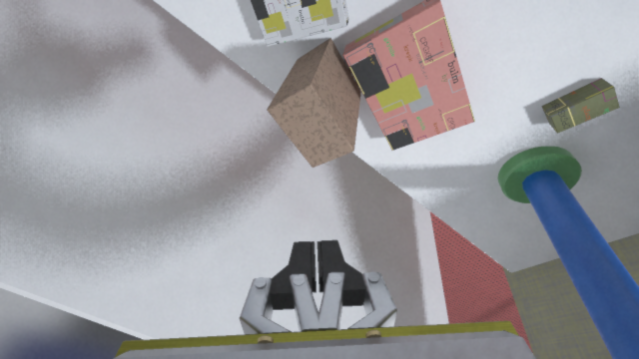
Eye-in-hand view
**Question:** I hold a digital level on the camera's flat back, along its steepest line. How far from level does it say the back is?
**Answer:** 43 deg

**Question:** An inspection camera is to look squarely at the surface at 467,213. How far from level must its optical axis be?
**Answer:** 90 deg

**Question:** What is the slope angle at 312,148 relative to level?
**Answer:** 0 deg

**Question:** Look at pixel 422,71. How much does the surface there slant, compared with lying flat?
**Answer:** 0 deg

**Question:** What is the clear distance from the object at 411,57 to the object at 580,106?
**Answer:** 7.8 cm

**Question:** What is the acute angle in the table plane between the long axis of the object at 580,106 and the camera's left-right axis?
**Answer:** 41 deg

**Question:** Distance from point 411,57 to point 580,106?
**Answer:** 19.1 cm

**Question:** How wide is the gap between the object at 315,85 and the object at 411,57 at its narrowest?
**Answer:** 0.8 cm

